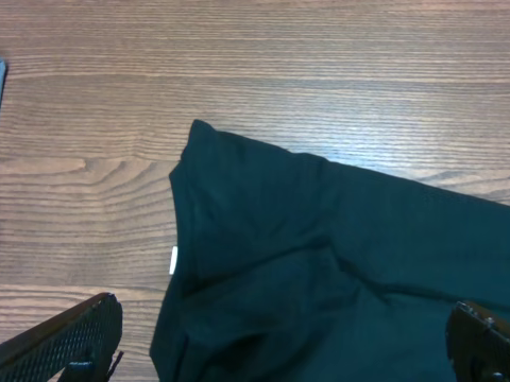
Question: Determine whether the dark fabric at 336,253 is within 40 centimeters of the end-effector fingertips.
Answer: yes

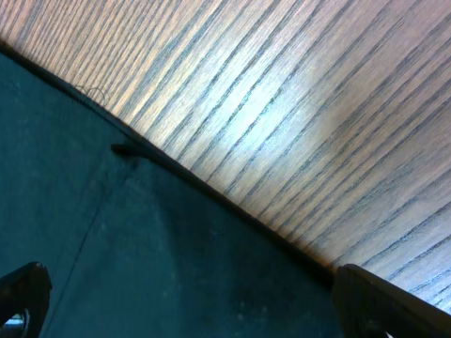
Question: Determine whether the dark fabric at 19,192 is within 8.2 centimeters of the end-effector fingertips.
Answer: no

